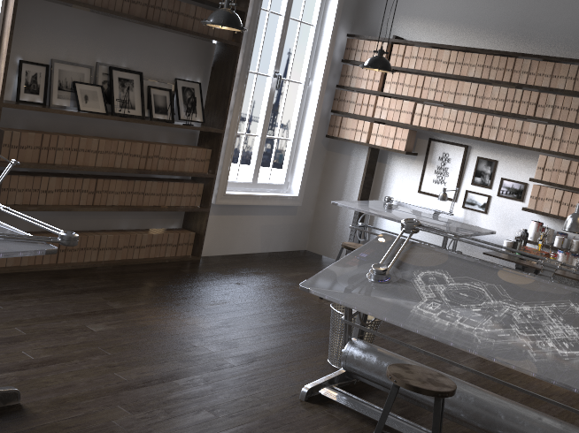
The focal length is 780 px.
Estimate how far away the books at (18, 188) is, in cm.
588.8
